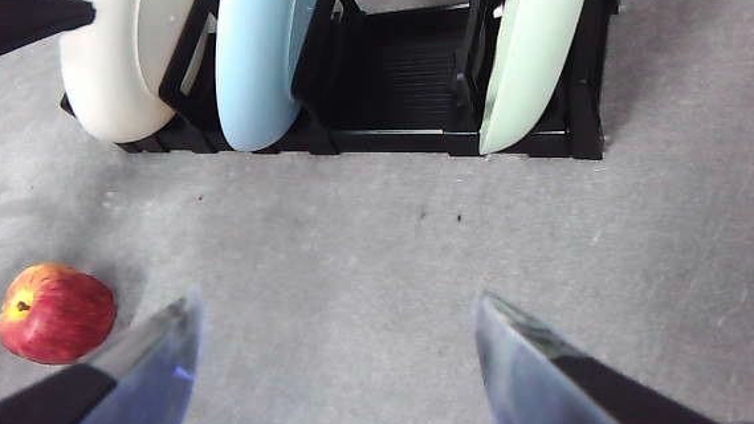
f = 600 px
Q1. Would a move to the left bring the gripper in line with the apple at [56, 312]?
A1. yes

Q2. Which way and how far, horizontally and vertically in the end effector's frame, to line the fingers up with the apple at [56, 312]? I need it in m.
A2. The gripper should go 0.193 m left and 0.152 m down.

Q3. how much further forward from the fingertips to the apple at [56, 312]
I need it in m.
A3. Approximately 0.238 m.

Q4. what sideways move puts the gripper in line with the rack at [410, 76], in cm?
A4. Probably 5.1 cm right.

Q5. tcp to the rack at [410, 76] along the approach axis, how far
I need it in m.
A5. Looks like 0.316 m.

